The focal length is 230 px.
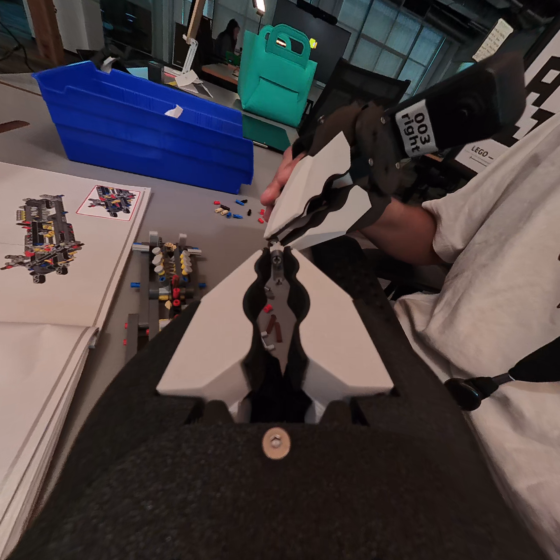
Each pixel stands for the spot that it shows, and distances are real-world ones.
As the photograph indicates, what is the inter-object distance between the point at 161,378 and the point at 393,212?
0.364m

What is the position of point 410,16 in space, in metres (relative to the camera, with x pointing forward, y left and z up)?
(4.888, -2.715, 5.476)

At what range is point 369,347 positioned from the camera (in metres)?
0.076

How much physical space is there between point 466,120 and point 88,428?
0.805ft

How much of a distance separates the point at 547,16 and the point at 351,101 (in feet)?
18.832

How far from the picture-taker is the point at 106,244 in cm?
26.3

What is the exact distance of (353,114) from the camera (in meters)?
0.183

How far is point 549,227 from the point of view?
23.2 cm

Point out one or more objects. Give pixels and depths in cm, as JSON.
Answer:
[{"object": "grey connector", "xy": [276, 263], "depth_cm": 13.9}]

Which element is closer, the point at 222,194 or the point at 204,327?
the point at 204,327

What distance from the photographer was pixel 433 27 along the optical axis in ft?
15.833

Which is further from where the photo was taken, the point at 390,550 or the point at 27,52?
the point at 27,52

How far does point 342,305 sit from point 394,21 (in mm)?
7719

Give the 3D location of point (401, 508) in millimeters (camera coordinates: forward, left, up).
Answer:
(41, -21, -40)

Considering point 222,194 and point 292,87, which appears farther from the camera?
point 292,87

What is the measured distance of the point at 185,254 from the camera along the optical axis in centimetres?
24.2

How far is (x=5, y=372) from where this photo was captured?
150 mm

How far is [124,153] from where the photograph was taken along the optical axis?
0.368m
